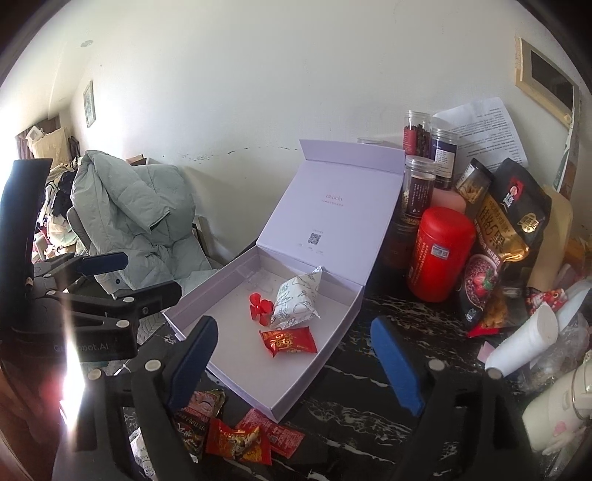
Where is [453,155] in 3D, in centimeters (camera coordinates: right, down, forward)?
(29.9, -18.9, 32.0)

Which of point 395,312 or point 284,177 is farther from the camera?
point 284,177

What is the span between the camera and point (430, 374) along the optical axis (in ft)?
0.219

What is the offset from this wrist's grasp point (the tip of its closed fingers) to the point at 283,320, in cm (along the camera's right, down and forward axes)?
(-1.7, 5.9, 19.8)

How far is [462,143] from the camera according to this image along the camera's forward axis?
1.101ft

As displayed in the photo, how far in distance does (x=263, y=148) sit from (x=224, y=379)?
604 mm

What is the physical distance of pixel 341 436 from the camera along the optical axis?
0.204 meters

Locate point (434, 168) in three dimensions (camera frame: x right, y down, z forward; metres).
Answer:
(0.242, -0.151, 0.316)

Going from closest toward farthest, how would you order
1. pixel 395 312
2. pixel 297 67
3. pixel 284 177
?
1. pixel 395 312
2. pixel 297 67
3. pixel 284 177

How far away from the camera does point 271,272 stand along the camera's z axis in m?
0.456

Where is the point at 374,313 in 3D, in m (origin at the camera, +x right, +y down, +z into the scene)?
(0.137, 0.097, 0.361)

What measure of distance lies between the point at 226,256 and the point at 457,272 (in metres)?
0.904

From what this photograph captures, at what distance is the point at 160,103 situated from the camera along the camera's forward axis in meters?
0.685

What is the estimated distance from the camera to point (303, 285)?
1.104 feet

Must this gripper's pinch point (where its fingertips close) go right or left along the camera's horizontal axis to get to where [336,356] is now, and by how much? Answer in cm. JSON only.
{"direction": "right", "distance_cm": 6.0}

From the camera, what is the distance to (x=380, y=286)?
1.345 ft

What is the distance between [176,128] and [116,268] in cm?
81.6

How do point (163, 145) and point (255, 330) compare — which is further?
point (163, 145)

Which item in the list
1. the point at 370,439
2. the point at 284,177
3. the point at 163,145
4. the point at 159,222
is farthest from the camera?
the point at 163,145

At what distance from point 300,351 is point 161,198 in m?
0.756

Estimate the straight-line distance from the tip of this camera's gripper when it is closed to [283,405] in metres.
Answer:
0.159

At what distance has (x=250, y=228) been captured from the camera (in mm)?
826

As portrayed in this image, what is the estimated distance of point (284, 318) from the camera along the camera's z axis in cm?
32.5

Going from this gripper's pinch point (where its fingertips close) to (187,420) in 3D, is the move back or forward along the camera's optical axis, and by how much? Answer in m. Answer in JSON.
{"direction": "forward", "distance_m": 0.055}

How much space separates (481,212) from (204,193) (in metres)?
0.905

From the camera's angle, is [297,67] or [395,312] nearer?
[395,312]

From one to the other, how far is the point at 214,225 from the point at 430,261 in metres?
0.833
